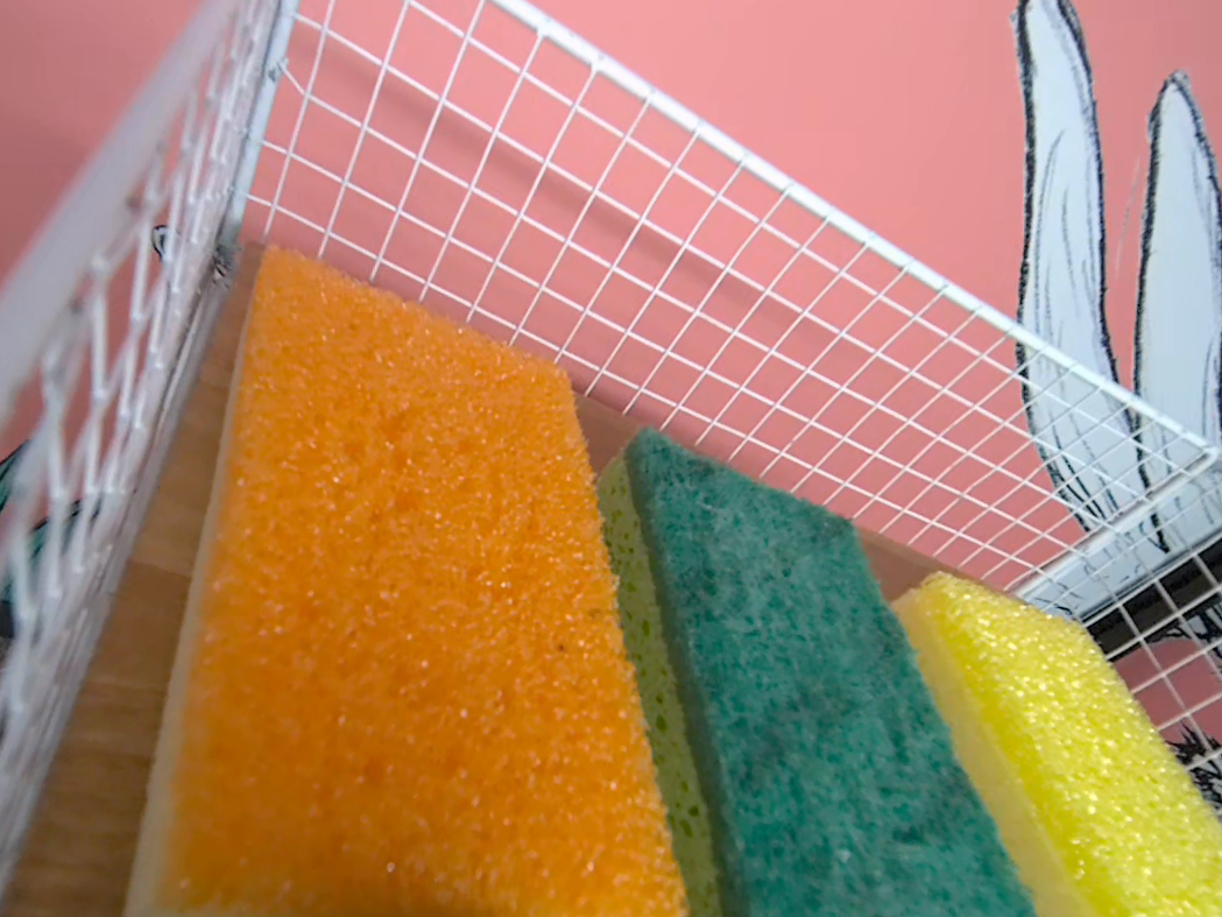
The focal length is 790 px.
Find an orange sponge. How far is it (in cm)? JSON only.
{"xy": [400, 790], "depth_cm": 9.7}
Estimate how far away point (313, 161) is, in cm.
36.9
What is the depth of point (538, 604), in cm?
12.7
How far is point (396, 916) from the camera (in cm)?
8.9
